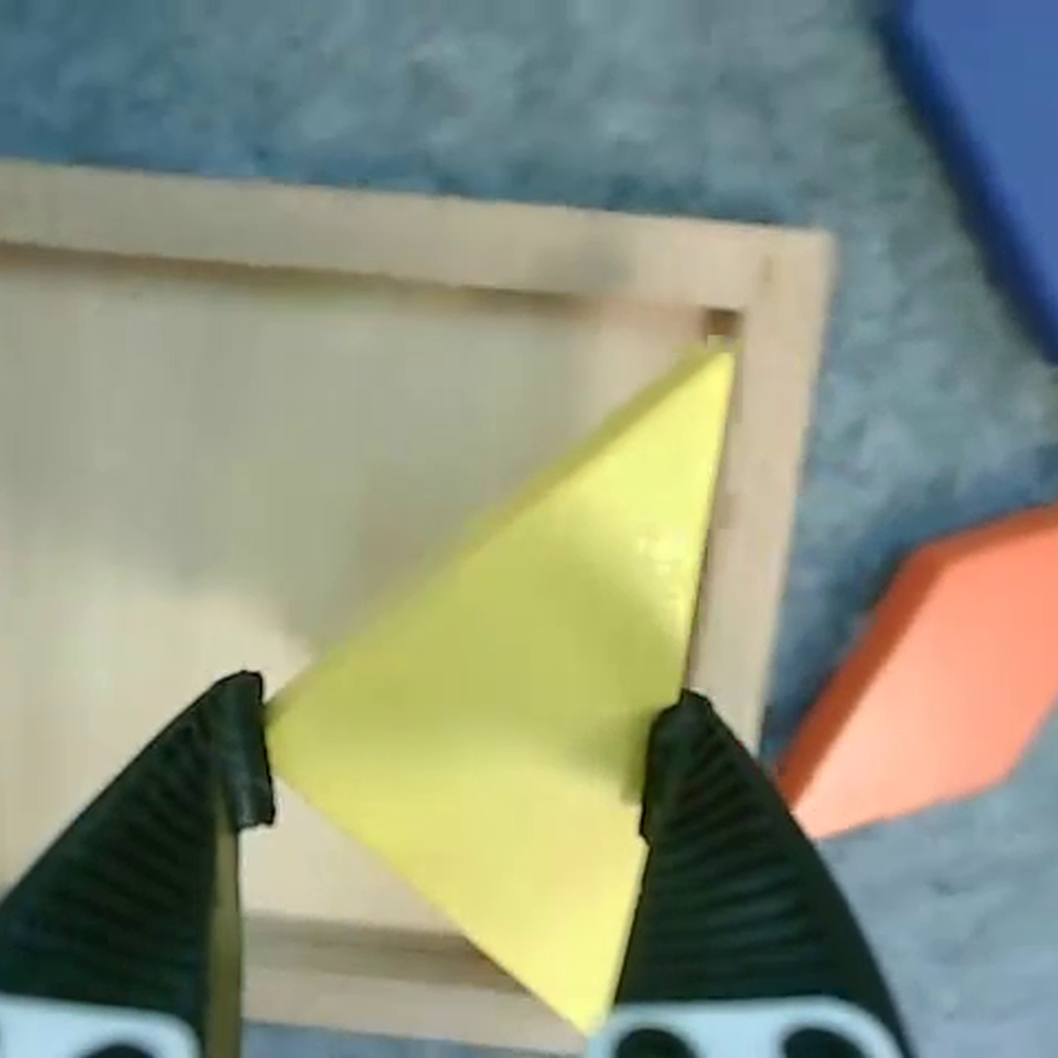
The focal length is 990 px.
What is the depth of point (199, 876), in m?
0.089
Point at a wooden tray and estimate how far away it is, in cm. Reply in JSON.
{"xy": [184, 413], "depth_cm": 13.5}
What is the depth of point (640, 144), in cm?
12.9
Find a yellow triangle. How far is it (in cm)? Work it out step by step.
Position in the image: (466, 737)
Edge pixels: (367, 629), (675, 695)
Span in pixels = sqrt((675 - 367)^2 + (695 - 629)^2) = 315 px
Physical span ≈ 3.5 cm
Distance = focal length * physical span / span in pixels = 990 * 3.5 / 315 = 11.0 cm
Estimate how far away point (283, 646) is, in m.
0.143
